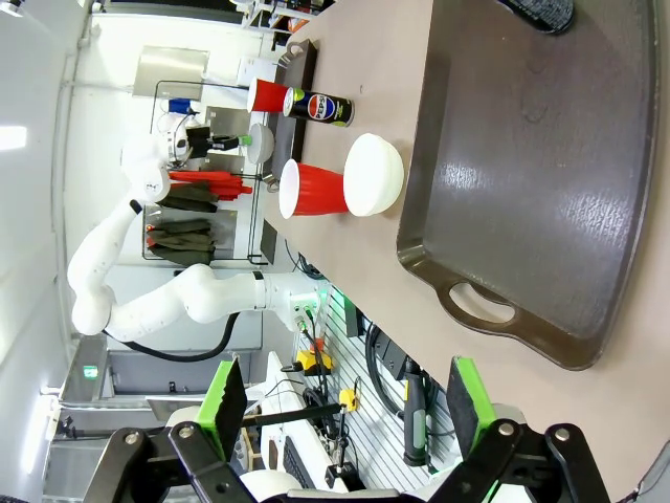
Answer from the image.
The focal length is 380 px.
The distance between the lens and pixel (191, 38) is 3.27 m.
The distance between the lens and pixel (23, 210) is 2.39 m.
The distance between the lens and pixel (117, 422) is 2.90 m.
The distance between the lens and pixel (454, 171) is 0.40 m.
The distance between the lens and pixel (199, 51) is 3.35 m.
